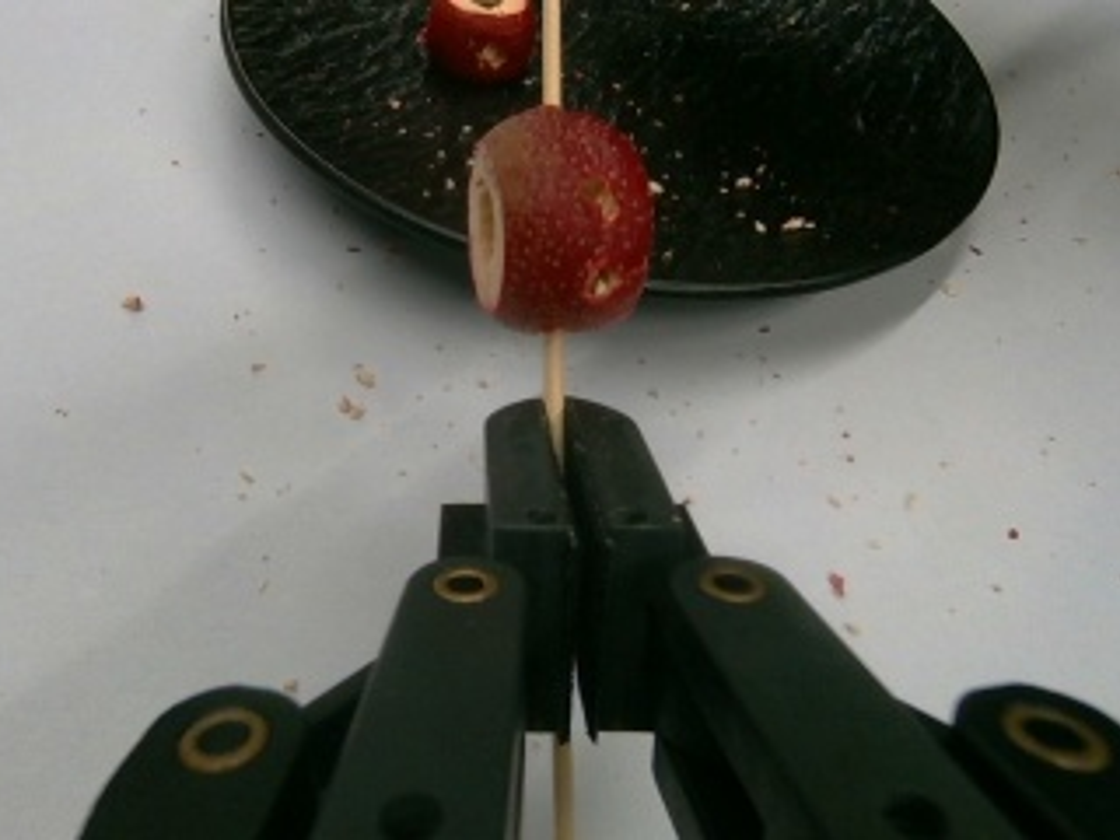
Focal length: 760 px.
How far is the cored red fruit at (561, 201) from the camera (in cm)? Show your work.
Physical size ≈ 2.4 cm
Edges: (561, 110), (561, 327)
Size in the image = 327 - 110 = 217 px
Distance = focal length * physical size / size in the image = 760 * 2.4 / 217 = 8.4 cm
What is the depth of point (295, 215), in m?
0.185
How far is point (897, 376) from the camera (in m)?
0.175
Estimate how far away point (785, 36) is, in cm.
23.3
